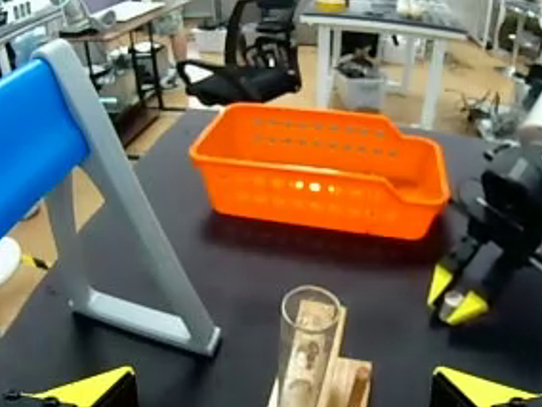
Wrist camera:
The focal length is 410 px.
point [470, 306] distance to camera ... 0.3 m
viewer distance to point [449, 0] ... 4.0 m
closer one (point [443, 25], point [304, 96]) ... point [443, 25]
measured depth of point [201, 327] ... 0.3 m
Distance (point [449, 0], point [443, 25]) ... 3.4 m
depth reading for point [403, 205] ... 0.4 m
